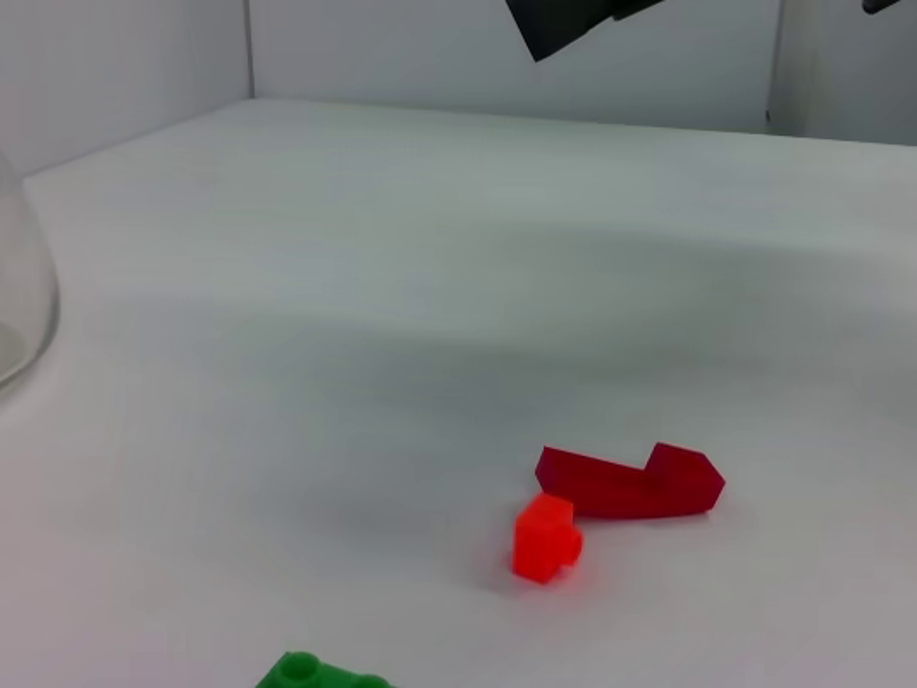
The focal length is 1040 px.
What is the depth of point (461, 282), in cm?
45.5
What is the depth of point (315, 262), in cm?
47.9
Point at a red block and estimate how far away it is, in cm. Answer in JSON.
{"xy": [546, 537], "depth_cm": 25.8}
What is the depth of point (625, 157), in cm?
65.3
